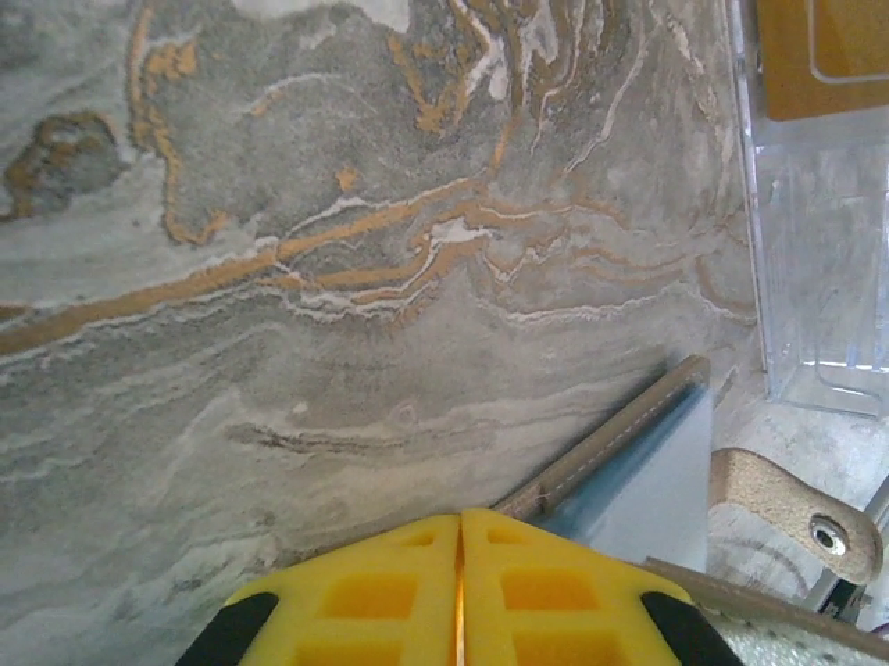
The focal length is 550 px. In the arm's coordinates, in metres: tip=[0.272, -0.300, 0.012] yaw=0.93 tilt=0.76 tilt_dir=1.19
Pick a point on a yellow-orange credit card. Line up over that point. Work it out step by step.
Yellow-orange credit card: pixel (820, 56)
Where the gripper would land: (455, 536)
Offset right in the picture ≈ 0.089 m
Offset up in the picture ≈ 0.085 m
Picture right, in the arm's axes = (cos(yaw), sin(yaw)) = (cos(0.93), sin(0.93)) = (0.598, 0.802)
Picture up, in the arm's axes = (-sin(yaw), cos(yaw)) = (-0.802, 0.598)
Move = offset right × picture right + offset up × picture up = 0.089 × (0.598, 0.802) + 0.085 × (-0.802, 0.598) = (-0.015, 0.122) m
Target = tip + move = (0.272, -0.300) + (-0.015, 0.122) = (0.257, -0.178) m
Distance to move = √((-0.015)² + 0.122²) = 0.123 m
Lined up already (within 0.02 m)? 0.123 ≥ 0.02, so no
